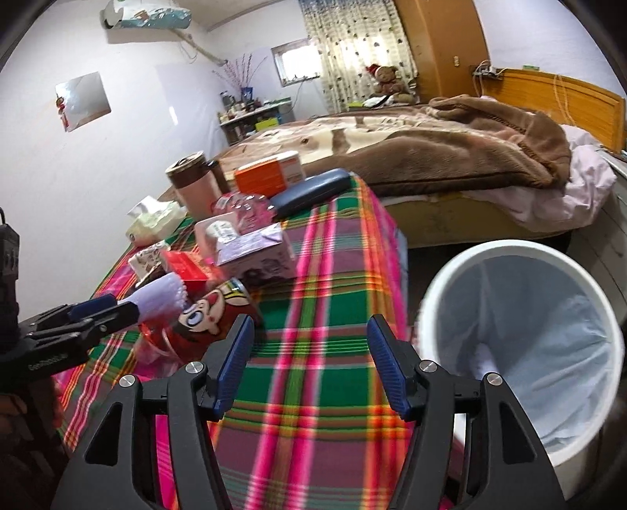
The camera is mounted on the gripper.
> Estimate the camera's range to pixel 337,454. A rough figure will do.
0.12 m
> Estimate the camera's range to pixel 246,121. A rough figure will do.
2.27 m
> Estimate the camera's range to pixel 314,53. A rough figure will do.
1.88 m
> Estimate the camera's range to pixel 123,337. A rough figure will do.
0.25 m
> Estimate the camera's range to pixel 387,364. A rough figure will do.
0.09 m
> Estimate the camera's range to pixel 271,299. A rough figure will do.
0.24 m
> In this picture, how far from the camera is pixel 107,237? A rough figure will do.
1.11 m
